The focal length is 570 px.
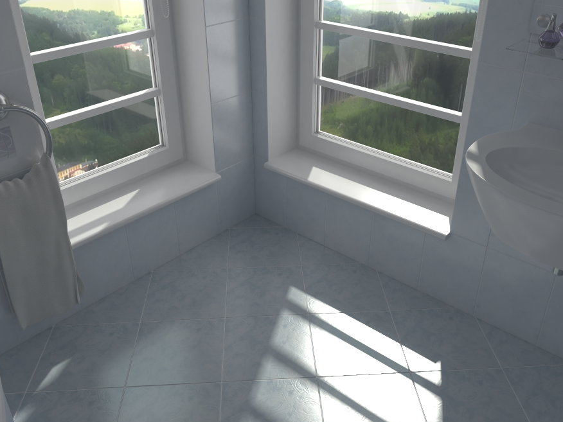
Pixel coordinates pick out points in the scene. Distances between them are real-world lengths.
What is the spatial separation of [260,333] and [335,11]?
1.37 metres

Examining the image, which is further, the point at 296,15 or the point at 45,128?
the point at 296,15

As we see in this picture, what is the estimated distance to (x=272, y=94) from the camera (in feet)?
8.58

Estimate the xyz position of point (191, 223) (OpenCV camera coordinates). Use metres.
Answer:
(-0.41, 0.06, 2.65)

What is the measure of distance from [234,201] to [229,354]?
913 millimetres

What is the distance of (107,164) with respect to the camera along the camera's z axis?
2.44 m

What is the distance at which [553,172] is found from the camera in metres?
1.67

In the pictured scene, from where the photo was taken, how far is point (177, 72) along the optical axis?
2553 mm

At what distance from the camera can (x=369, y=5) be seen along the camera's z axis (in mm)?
2288

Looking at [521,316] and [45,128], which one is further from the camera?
[521,316]

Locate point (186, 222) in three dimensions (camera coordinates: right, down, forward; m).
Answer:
(-0.44, 0.05, 2.62)

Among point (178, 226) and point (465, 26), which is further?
point (178, 226)

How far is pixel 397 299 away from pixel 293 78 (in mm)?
1130

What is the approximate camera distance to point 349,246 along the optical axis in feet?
8.55

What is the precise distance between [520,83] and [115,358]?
66.7 inches

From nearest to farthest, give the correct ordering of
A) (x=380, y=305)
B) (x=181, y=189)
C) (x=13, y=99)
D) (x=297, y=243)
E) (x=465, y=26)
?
1. (x=13, y=99)
2. (x=465, y=26)
3. (x=380, y=305)
4. (x=181, y=189)
5. (x=297, y=243)

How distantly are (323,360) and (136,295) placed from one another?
0.85 metres

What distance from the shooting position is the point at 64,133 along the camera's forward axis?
2236mm

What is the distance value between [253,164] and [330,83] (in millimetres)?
566

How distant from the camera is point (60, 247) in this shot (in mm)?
2068

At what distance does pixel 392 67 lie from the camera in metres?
2.33

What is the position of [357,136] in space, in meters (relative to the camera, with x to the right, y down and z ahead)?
(0.35, -0.34, 2.60)

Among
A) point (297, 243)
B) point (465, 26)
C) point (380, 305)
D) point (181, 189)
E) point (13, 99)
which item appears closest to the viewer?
point (13, 99)
